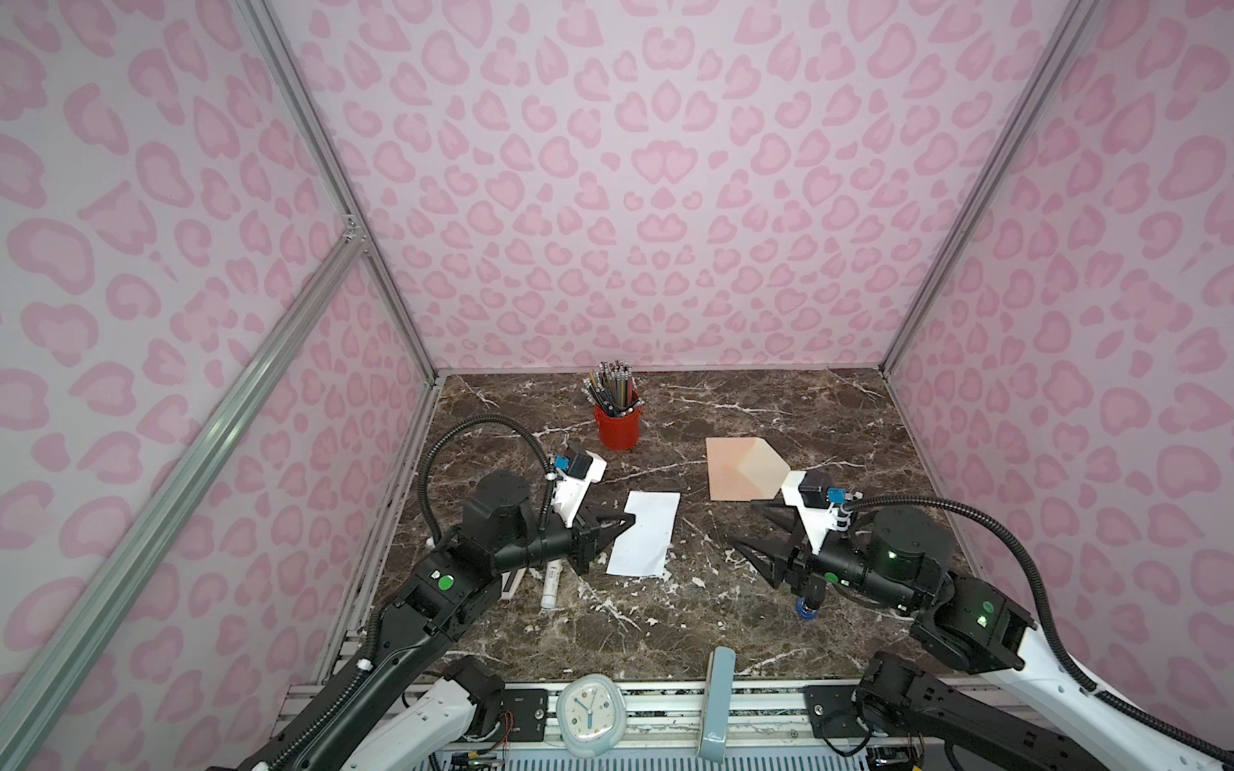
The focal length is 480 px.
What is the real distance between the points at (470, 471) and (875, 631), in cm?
84.0
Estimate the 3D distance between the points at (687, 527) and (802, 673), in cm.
31.0
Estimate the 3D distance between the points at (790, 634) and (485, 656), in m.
0.52
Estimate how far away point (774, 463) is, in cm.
105.5
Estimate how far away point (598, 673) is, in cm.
78.7
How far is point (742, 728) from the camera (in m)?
0.74
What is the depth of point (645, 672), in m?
0.79
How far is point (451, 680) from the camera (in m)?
0.65
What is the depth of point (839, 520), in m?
0.53
